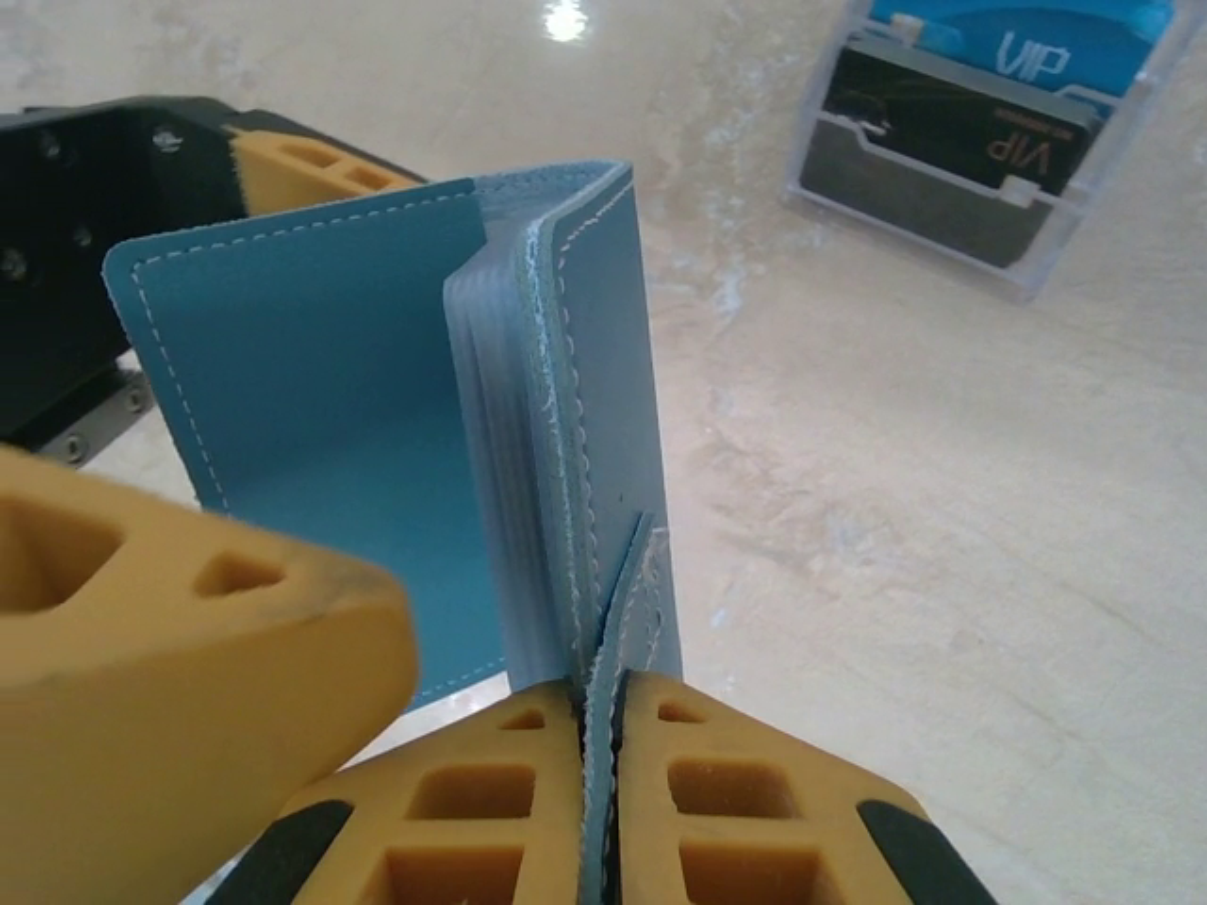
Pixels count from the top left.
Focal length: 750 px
Distance (the dark card at (943, 140), the flat slate-blue bifold card holder at (321, 417)):
239 millimetres
true length of the dark card at (943, 140):
87 millimetres
range the blue plastic credit card at (1028, 42) to the beige marbled worktop at (908, 491):
158 millimetres
further back: the dark card at (943, 140) or the flat slate-blue bifold card holder at (321, 417):
the dark card
lens-to-blue plastic credit card at (1028, 42) distance:
244 millimetres
